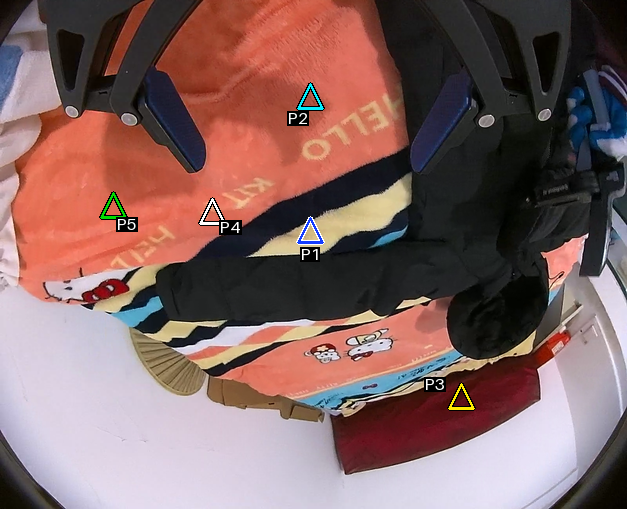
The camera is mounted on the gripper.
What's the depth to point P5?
The range from the camera to point P5 is 173 millimeters.
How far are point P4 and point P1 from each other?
The distance separating point P4 and point P1 is roughly 110 millimeters.
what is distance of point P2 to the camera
The depth of point P2 is 165 millimeters.
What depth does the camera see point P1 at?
Point P1 has a depth from the camera of 268 millimeters.
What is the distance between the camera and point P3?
From the viewpoint of this photo, point P3 is 1058 millimeters away.
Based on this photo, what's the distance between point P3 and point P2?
Point P3 and point P2 are 1702 millimeters apart.
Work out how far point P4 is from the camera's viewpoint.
The photo places point P4 at a depth of 241 millimeters.
